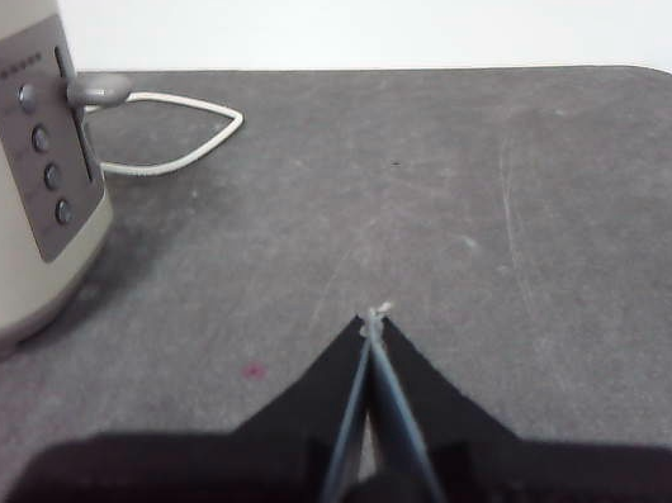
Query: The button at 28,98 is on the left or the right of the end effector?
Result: I'd say left.
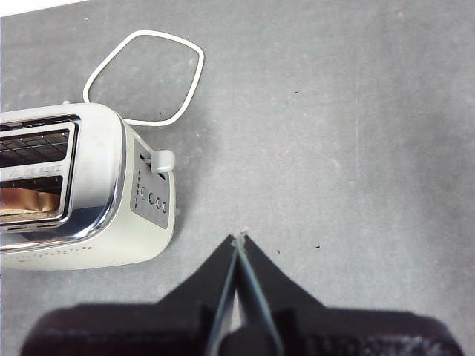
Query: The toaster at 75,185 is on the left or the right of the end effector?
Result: I'd say left.
